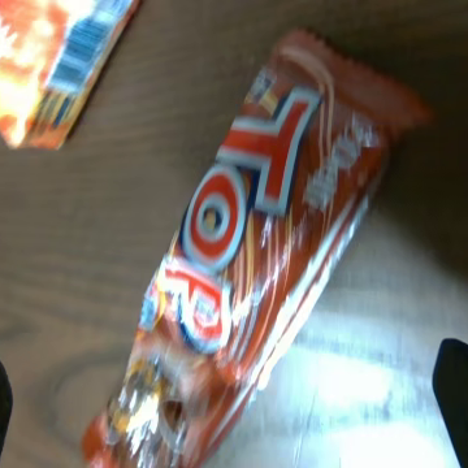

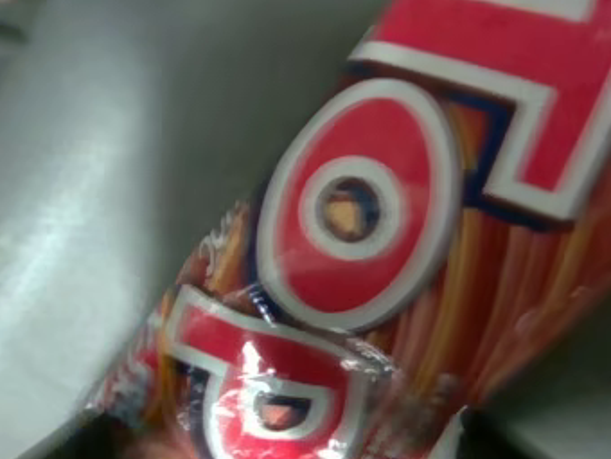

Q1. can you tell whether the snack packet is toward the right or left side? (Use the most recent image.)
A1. Right

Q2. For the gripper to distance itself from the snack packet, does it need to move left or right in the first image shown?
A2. Right

